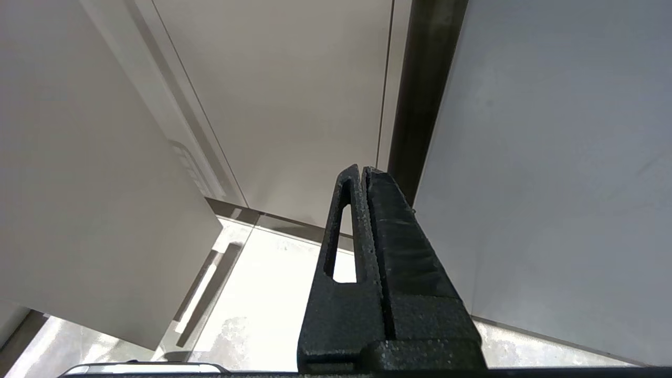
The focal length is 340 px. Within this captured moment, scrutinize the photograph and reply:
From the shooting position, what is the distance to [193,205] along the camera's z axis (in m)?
0.69

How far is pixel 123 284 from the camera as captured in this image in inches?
22.01

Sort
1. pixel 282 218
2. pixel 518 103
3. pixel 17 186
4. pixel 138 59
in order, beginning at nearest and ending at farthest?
pixel 518 103 < pixel 17 186 < pixel 138 59 < pixel 282 218

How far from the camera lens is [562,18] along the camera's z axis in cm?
23.7

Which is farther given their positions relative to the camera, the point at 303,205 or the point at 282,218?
the point at 282,218

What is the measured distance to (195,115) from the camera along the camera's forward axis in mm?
600

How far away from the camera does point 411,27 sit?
0.36 m

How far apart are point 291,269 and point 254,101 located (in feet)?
1.51

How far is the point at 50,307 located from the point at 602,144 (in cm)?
65.9

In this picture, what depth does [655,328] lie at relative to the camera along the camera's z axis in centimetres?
52.1

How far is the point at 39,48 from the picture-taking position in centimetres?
35.8

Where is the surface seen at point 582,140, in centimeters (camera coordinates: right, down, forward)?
(22.7, -4.6, 30.8)

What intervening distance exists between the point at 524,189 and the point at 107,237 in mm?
568

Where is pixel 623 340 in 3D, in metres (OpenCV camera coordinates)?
(0.504, 0.262, 0.585)

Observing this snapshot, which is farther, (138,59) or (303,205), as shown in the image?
(303,205)

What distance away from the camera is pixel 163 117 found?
25.05 inches

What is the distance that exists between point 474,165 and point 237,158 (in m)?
0.46

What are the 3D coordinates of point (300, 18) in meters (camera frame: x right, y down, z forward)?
(-0.040, -0.199, 0.391)

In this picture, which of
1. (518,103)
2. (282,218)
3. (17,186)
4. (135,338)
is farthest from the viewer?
(282,218)

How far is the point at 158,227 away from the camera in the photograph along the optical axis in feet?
2.00

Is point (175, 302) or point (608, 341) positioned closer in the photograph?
point (608, 341)

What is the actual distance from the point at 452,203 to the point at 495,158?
9.5 cm

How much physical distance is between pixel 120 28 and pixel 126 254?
0.34m
